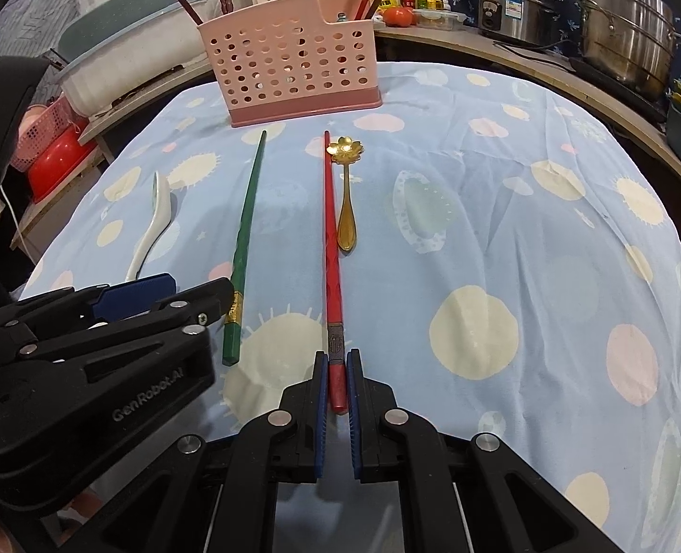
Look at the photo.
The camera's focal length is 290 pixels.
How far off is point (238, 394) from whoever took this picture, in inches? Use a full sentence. Point (238, 394) has a depth from the camera of 4.9 inches.
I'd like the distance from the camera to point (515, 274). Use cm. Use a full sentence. The range from the camera to point (515, 274) is 14.1 centimetres.
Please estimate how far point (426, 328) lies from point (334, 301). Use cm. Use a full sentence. Between point (426, 328) and point (334, 301), the distance is 4.6 centimetres.
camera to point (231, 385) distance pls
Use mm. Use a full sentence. Measured from the camera, point (231, 385) is 127 millimetres away.
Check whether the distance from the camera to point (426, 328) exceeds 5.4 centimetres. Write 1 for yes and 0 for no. 1
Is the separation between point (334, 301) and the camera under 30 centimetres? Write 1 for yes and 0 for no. 1
